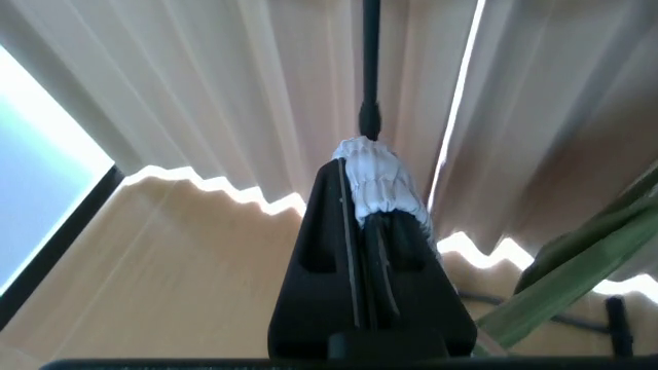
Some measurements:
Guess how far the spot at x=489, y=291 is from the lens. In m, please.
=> 1.117 m
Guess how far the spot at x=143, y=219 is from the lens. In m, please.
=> 1.558 m
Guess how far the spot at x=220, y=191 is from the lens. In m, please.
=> 1.581 m
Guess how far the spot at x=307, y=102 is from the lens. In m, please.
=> 0.884 m
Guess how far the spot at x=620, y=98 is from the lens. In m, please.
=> 0.600 m
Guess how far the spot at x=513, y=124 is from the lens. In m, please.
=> 0.723 m
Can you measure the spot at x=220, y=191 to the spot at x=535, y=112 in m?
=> 1.303 m
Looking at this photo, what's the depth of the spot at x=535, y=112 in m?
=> 0.679 m
